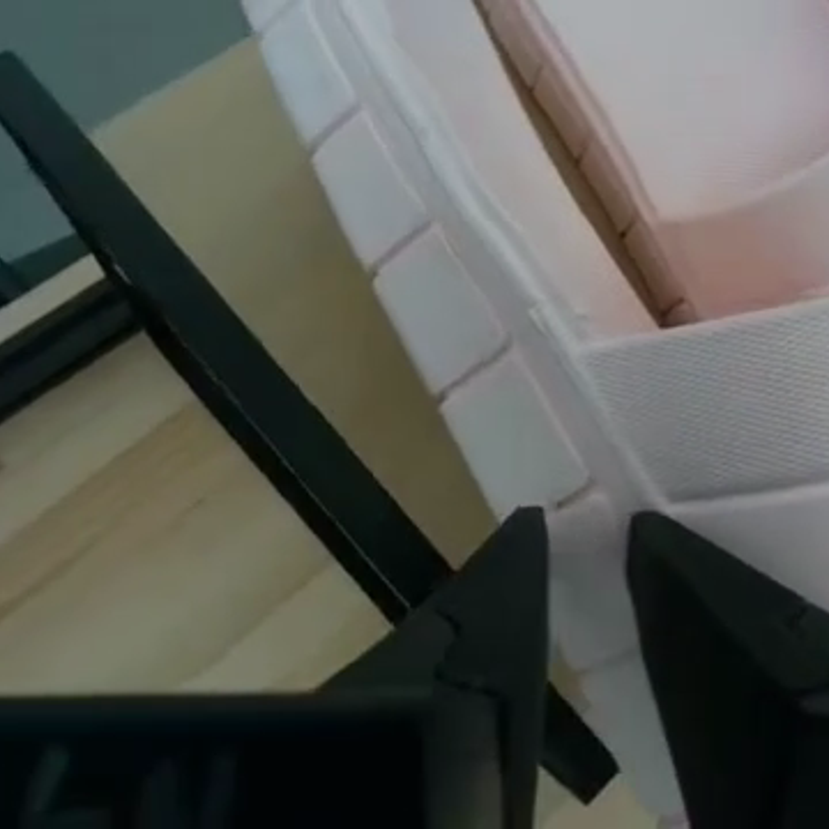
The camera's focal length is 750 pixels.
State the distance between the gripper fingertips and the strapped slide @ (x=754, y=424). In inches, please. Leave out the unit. 1.2
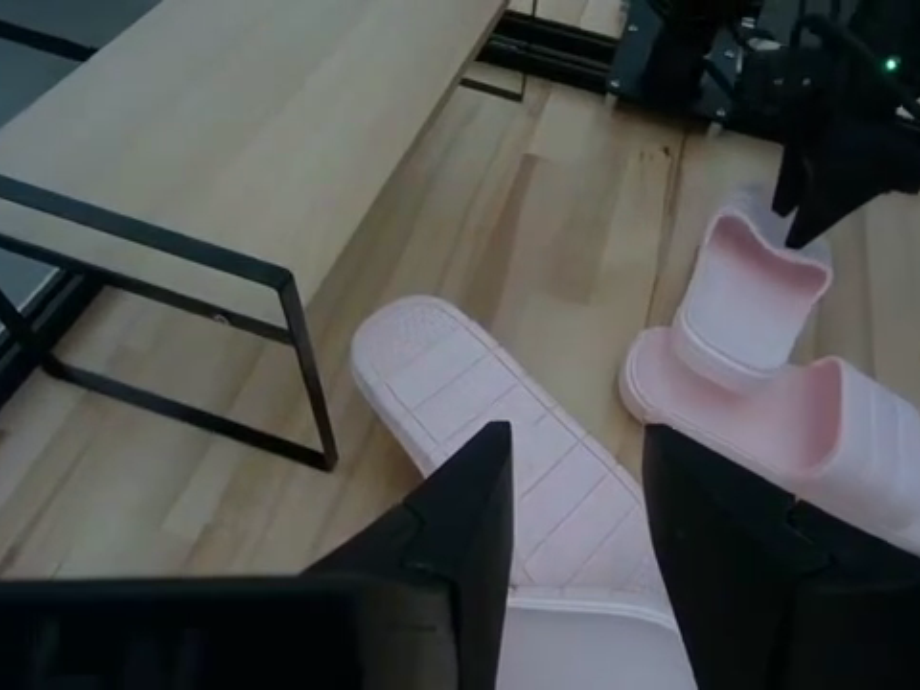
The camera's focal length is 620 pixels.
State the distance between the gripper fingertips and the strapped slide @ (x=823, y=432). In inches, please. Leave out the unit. 13.3
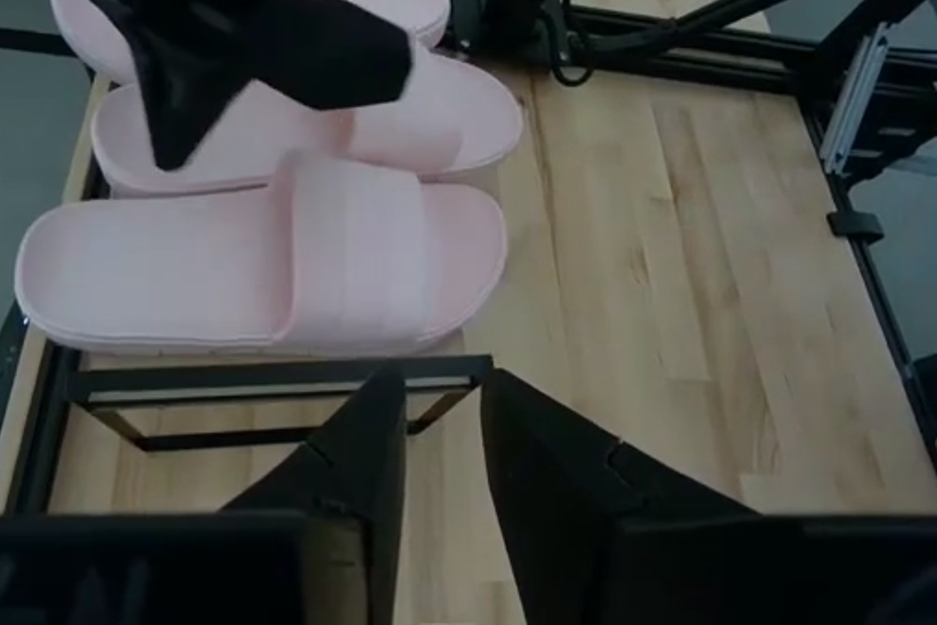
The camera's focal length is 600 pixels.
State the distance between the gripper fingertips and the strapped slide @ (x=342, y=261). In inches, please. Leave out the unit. 7.1
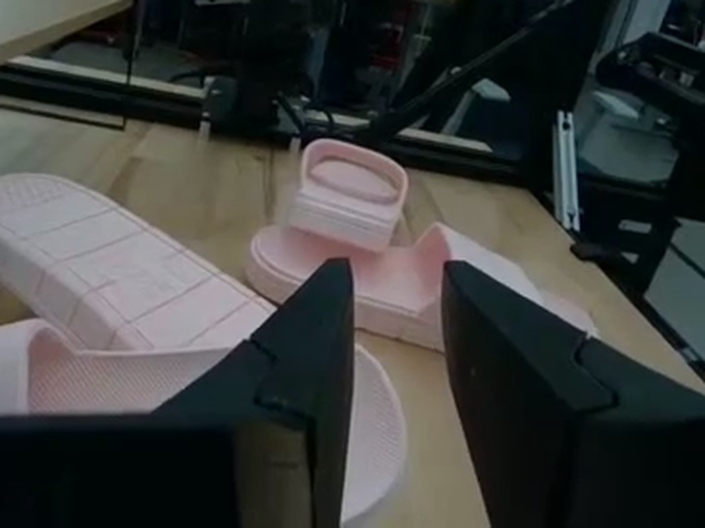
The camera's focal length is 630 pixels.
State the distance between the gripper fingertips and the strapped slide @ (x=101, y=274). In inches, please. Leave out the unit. 9.3
